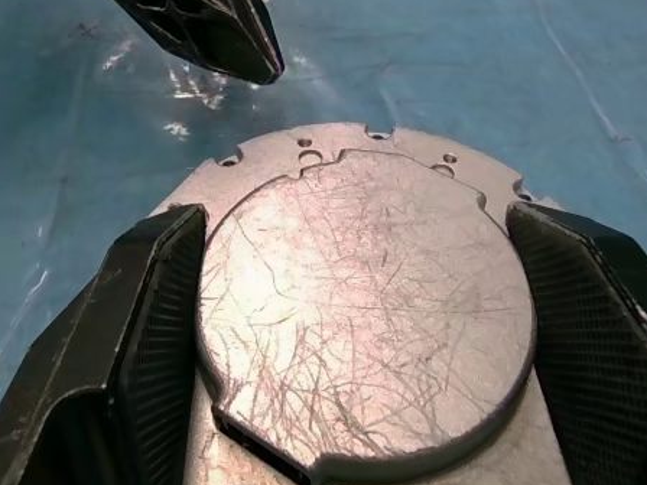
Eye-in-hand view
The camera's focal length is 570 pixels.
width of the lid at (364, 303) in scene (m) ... 0.05
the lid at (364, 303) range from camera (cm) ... 8
